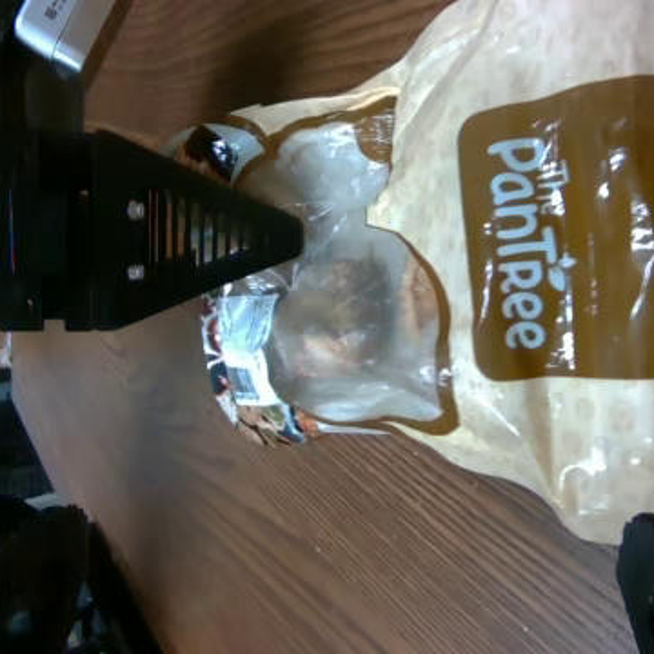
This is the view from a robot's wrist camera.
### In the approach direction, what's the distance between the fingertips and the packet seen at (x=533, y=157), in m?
0.085 m.

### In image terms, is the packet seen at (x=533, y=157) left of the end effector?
Nope.

